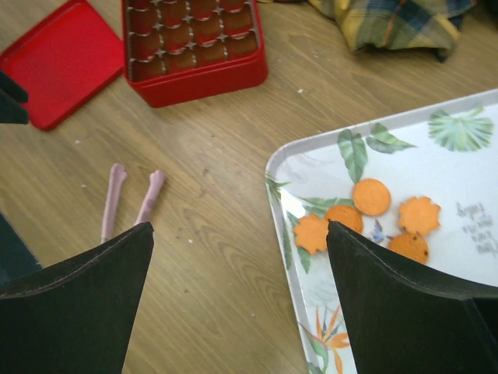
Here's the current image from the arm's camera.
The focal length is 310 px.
To hold on to the cookies for as long as possible while panning, which way should the camera go, left or right? Answer: right
If we cropped this photo down to only its left half, would the part of the leaf-print tray at pixel <467, 179> still be in it? Answer: no
To turn away from the leaf-print tray at pixel <467, 179>, should the wrist camera pan right or left? Answer: left
